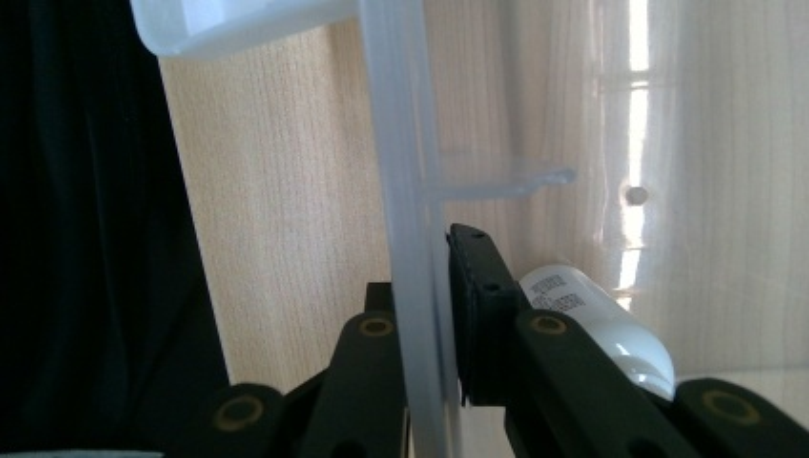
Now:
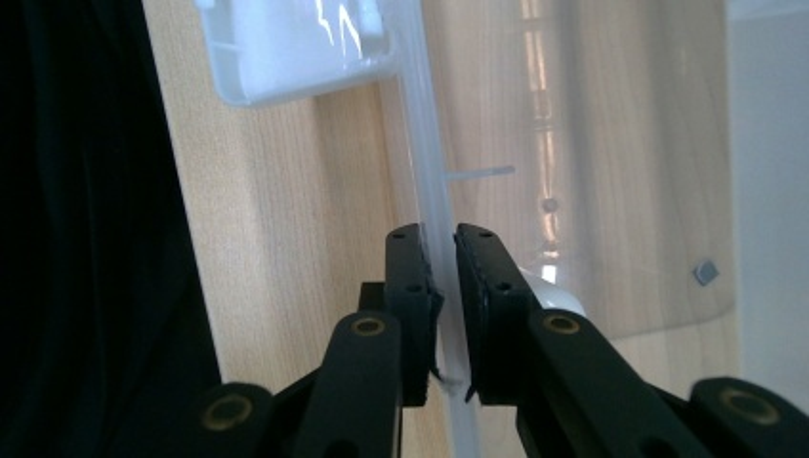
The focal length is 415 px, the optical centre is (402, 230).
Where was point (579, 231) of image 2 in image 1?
[674, 230]
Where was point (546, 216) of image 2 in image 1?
[629, 209]
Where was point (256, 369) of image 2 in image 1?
[265, 367]
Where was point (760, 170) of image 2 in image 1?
out of view
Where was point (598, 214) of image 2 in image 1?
[705, 208]
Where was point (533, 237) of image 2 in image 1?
[608, 235]
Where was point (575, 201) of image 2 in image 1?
[674, 189]
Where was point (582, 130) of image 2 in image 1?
[697, 91]
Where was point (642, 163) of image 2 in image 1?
[784, 138]
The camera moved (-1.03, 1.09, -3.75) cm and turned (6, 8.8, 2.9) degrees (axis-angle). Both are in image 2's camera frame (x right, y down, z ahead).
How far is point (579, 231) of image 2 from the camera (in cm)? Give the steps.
Same point in image 1: (674, 230)
Lens distortion: small
With the camera's turn undone = (674, 230) rotated by (-6, -8.8, -2.9) degrees = (592, 261)
Disparity in y = 261 - 231 = 30 px
Pixels from centre = 261 - 230 = 31 px
Depth = (focal length * move down - pixels from centre * move ahead) / disparity = (415 * 1.09 - 31 * (-3.75)) / 30 = (452.35 - (-116.25)) / 30 = 568.6 / 30 = 19.0 cm
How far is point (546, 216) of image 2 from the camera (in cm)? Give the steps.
Same point in image 1: (629, 209)
Lens distortion: small
With the camera's turn undone = (629, 209) rotated by (-6, -8.8, -2.9) degrees = (552, 243)
Disparity in y = 243 - 216 = 27 px
Pixels from centre = 243 - 230 = 13 px
Depth = (focal length * move down - pixels from centre * move ahead) / disparity = (415 * 1.09 - 13 * (-3.75)) / 27 = (452.35 - (-48.75)) / 27 = 501.1 / 27 = 18.6 cm
